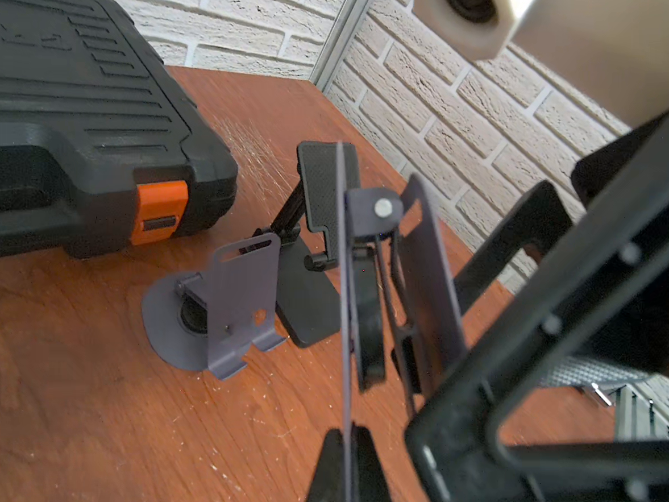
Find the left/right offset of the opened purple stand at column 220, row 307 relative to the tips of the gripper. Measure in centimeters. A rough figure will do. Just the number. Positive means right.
-8
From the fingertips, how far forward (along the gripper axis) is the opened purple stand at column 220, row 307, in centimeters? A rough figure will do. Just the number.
13
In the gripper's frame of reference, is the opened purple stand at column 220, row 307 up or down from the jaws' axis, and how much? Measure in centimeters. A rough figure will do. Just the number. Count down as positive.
7
